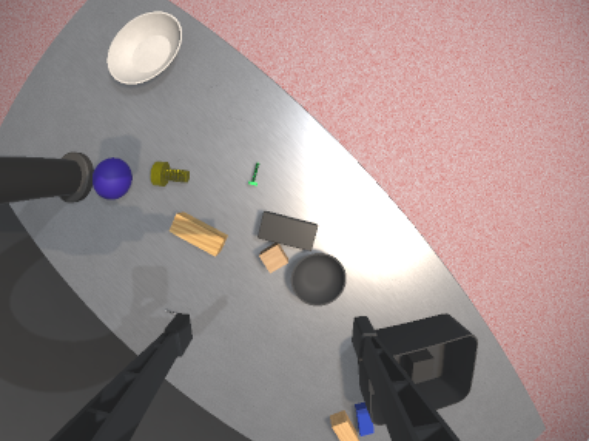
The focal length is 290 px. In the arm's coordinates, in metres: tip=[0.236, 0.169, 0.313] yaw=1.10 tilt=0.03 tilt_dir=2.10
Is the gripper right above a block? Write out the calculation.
Block: pixel (287, 230)
Going straight down, the gripper lands at: (280, 237)
Offset right in the image ≈ 0.009 m
Offset up in the image ≈ 0.010 m
Image right, in the arm's axes = (cos(yaw), sin(yaw)) = (cos(1.10), sin(1.10)) = (0.454, 0.891)
Image up, in the arm's axes = (-sin(yaw), cos(yaw)) = (-0.891, 0.454)
Move = offset right * image right + offset up * image up = 0.009 * (0.454, 0.891) + 0.010 * (-0.891, 0.454) = (-0.005, 0.013) m
Target = tip + move = (0.236, 0.169) + (-0.005, 0.013) = (0.231, 0.182) m
Length of the move = sqrt((-0.005)^2 + 0.013^2) = 0.014 m
Lined up (within 0.02 m)? 0.014 < 0.02, so yes
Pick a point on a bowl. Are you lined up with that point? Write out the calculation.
Bowl: pixel (318, 279)
Going straight down, the gripper lands at: (280, 237)
Offset right in the image ≈ 0.058 m
Offset up in the image ≈ -0.070 m
Image right, in the arm's axes = (cos(yaw), sin(yaw)) = (cos(1.10), sin(1.10)) = (0.454, 0.891)
Image up, in the arm's axes = (-sin(yaw), cos(yaw)) = (-0.891, 0.454)
Move = offset right * image right + offset up * image up = 0.058 * (0.454, 0.891) + (-0.070) * (-0.891, 0.454) = (0.089, 0.020) m
Target = tip + move = (0.236, 0.169) + (0.089, 0.020) = (0.325, 0.189) m
Length of the move = sqrt(0.089^2 + 0.020^2) = 0.091 m
Lined up (within 0.02 m)? 0.091 >= 0.02, so no
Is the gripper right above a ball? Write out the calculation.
Ball: pixel (111, 178)
Going straight down, the gripper lands at: (280, 237)
Offset right in the image ≈ -0.247 m
Offset up in the image ≈ 0.097 m
Image right, in the arm's axes = (cos(yaw), sin(yaw)) = (cos(1.10), sin(1.10)) = (0.454, 0.891)
Image up, in the arm's axes = (-sin(yaw), cos(yaw)) = (-0.891, 0.454)
Move = offset right * image right + offset up * image up = -0.247 * (0.454, 0.891) + 0.097 * (-0.891, 0.454) = (-0.199, -0.176) m
Target = tip + move = (0.236, 0.169) + (-0.199, -0.176) = (0.037, -0.007) m
Length of the move = sqrt((-0.199)^2 + (-0.176)^2) = 0.266 m
Lined up (within 0.02 m)? 0.266 >= 0.02, so no
